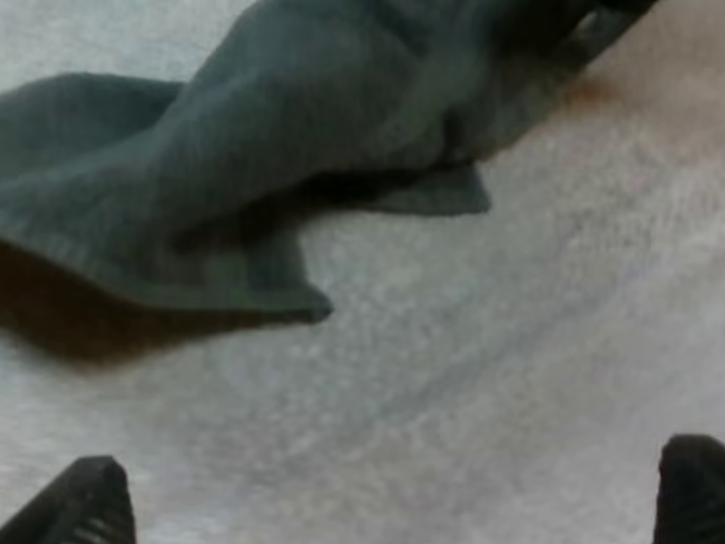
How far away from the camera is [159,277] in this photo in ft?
1.20

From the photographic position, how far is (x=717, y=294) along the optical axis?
17.31 inches

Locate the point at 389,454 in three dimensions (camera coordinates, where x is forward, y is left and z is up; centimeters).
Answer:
(36.4, -1.0, -6.6)

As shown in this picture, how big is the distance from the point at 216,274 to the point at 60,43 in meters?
0.15

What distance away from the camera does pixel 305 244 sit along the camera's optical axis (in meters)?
0.41

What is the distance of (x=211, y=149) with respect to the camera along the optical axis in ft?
1.16

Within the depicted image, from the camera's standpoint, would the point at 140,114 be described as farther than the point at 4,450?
Yes

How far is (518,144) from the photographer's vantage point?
0.47m

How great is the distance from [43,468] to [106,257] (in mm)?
74

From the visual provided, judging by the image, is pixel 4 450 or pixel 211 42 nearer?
pixel 4 450

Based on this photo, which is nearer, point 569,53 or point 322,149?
point 322,149

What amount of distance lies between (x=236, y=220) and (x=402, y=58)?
0.305ft

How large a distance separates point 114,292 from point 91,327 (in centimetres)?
2.7

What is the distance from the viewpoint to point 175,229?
364 millimetres

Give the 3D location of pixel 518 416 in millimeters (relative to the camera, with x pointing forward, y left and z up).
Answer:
(384, -60, -55)

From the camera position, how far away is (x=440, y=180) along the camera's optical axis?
444 mm

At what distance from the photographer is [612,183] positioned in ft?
1.53

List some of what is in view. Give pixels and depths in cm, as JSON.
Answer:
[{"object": "stretched towel", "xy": [252, 137], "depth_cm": 35.7}]
